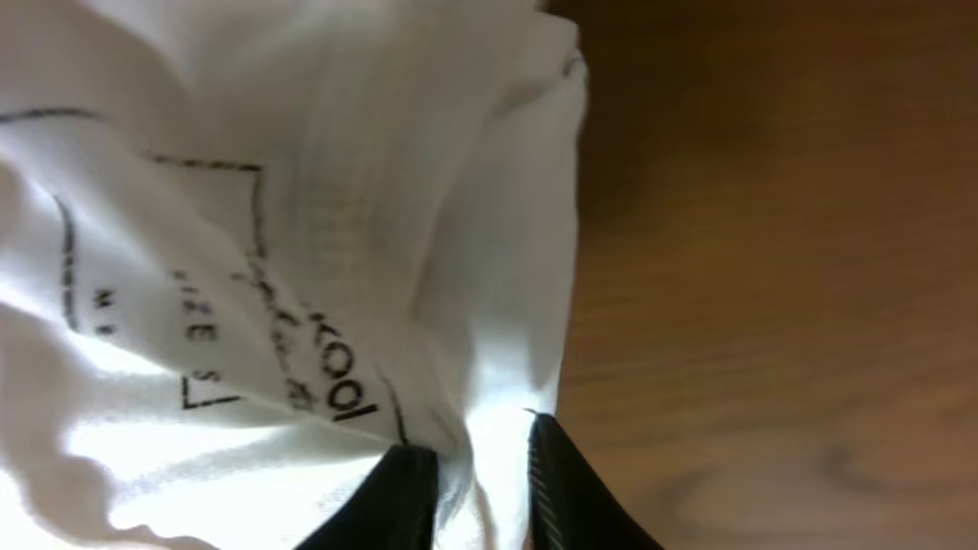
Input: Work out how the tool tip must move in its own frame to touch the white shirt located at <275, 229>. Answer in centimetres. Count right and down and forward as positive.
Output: [-4.4, -3.6, 2.7]
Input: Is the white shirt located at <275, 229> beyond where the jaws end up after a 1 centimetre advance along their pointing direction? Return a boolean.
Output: true
